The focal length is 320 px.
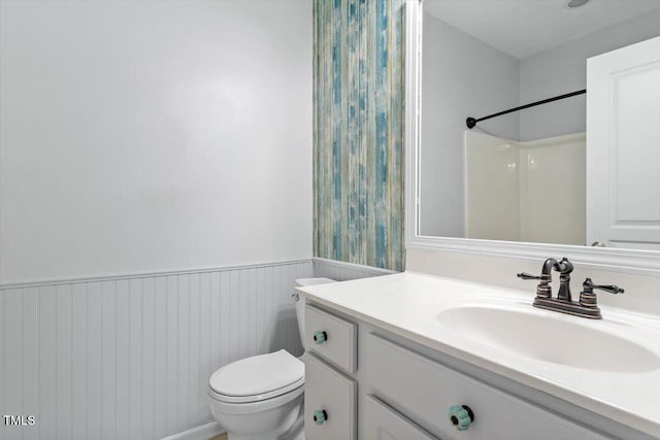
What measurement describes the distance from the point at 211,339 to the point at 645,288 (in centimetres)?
171

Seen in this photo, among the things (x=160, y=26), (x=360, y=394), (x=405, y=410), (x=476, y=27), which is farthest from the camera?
(x=160, y=26)

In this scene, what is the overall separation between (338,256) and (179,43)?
1360mm

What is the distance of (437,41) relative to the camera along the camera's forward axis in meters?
1.34

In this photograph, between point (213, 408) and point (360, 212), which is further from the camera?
point (360, 212)

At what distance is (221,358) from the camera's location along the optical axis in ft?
5.57

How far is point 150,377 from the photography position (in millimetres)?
1504

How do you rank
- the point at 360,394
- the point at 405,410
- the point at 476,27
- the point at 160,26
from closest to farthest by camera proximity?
the point at 405,410
the point at 360,394
the point at 476,27
the point at 160,26

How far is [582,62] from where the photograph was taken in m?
0.95

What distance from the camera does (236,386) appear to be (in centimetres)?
134

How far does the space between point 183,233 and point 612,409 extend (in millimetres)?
1624

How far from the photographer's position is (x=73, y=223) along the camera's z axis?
136 centimetres

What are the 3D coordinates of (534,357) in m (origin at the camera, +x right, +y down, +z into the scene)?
(0.53, 0.36, 0.84)

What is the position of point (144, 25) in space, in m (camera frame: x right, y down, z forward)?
(-0.86, -0.91, 1.50)

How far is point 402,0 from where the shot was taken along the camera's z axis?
1.43m

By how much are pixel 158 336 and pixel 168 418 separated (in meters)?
0.40

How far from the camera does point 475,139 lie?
4.00ft

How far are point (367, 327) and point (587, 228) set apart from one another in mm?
685

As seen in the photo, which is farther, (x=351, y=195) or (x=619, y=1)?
(x=351, y=195)

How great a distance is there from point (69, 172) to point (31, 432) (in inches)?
41.0

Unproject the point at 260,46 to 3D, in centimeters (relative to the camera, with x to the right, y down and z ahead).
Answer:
(-40, -99, 183)

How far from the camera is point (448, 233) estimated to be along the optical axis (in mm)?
1297

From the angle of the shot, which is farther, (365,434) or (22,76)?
(22,76)
